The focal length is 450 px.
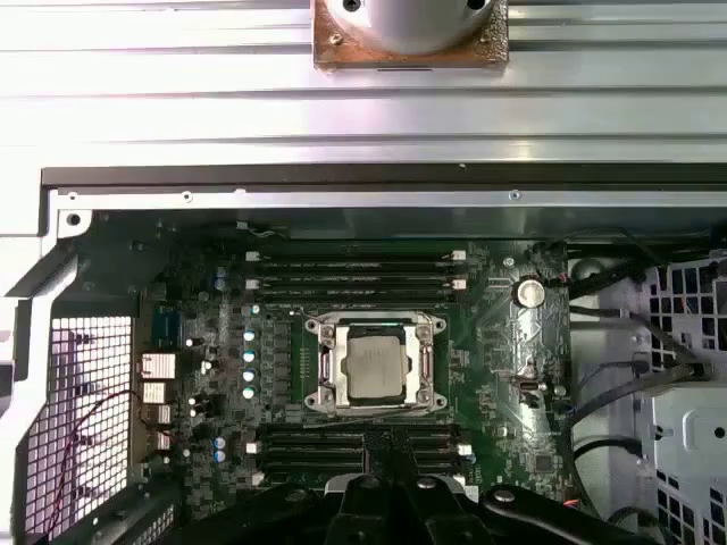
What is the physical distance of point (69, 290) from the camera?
0.730ft

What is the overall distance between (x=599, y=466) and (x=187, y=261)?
0.335m

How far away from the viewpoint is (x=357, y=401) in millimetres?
316

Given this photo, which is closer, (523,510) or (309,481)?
(523,510)

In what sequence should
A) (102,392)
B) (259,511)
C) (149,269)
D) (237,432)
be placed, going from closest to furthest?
(259,511) → (102,392) → (149,269) → (237,432)

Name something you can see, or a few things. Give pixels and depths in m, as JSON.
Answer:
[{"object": "cpu cover", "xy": [326, 368], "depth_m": 0.317}]

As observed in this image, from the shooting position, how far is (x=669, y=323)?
29.5cm

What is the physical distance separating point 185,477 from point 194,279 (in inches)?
5.55

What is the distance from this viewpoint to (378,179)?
181 millimetres

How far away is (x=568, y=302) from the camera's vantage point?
1.060ft

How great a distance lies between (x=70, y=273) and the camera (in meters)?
0.218

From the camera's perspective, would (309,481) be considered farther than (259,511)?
Yes

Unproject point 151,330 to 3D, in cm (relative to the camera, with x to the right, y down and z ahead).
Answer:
(-14.8, 3.8, 31.7)

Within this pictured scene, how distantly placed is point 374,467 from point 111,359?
0.219 meters

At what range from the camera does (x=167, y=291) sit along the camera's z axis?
32.9 cm

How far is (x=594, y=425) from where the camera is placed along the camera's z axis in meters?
0.327

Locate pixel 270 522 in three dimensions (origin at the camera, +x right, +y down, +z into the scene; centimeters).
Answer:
(-1.9, 5.2, 9.5)

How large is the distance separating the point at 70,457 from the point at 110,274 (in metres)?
0.103
